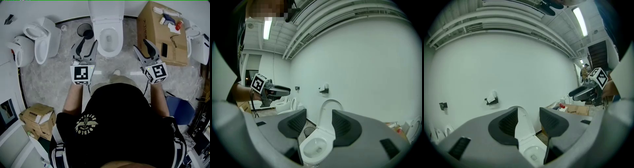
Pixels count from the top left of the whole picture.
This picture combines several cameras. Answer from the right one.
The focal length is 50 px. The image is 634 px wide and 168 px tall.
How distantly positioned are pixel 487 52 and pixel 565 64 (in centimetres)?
278.5

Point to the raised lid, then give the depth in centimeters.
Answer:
(524,126), 58.3 centimeters

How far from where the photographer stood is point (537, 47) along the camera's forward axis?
120.0cm

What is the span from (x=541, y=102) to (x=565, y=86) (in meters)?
1.309

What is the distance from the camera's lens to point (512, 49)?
867 millimetres

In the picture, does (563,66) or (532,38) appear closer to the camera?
(532,38)

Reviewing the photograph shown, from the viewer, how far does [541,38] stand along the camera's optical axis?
1280 millimetres

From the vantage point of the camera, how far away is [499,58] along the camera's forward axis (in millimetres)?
745

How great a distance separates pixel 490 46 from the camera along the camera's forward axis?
26.35 inches

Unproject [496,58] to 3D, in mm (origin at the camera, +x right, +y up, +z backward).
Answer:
(-563, 449, -722)

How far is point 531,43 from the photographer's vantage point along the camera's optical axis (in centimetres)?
112.9

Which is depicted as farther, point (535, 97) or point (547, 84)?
point (547, 84)

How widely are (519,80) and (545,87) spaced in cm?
62.9

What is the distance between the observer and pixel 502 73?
29.67 inches

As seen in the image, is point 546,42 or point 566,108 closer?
point 566,108

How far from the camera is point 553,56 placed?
150.4 cm

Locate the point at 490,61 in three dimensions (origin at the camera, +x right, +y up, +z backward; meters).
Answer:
(-0.632, 0.378, -0.679)

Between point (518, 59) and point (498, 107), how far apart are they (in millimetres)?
931
